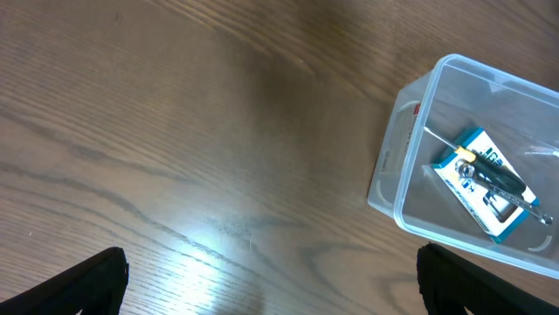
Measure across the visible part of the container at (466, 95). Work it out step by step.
True size ≈ 18.9 cm
Edge pixels: (458, 248), (512, 75)
Size in the image = √((512 - 458)² + (248 - 75)²) = 181 px
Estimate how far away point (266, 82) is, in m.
0.36
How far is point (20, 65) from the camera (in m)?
0.32
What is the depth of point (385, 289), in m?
0.37
